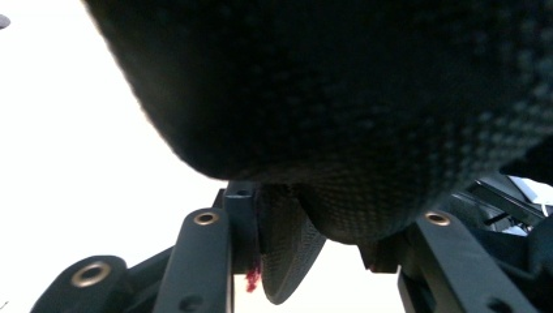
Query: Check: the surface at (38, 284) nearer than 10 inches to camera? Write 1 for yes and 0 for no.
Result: 1
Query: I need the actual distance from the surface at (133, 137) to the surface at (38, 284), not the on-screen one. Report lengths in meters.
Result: About 0.141 meters, straight-line.
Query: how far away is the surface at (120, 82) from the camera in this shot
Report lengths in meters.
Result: That's 0.323 meters.
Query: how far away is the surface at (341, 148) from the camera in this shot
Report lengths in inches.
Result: The depth is 1.8 inches.
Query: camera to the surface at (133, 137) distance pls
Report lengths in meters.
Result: It's roughly 0.276 meters from the lens.
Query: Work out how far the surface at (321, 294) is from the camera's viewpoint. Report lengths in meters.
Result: 0.238 meters from the camera.
